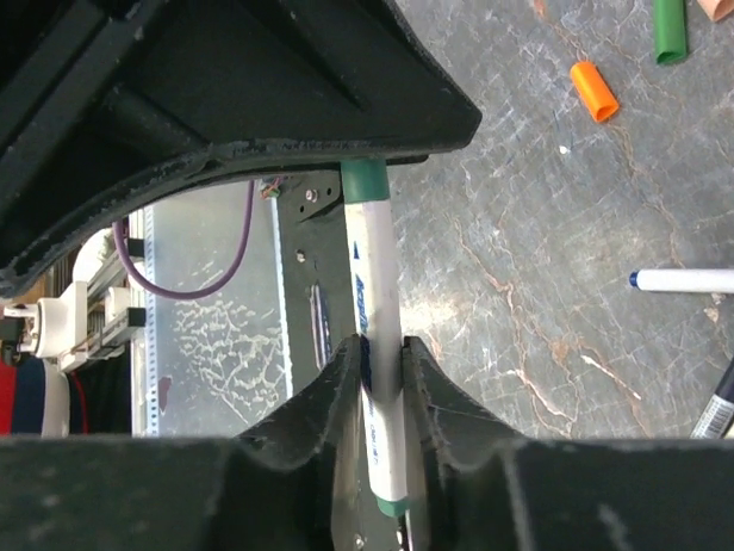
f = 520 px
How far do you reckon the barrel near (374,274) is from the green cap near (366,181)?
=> 0.9in
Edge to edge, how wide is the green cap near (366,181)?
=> 0.4in
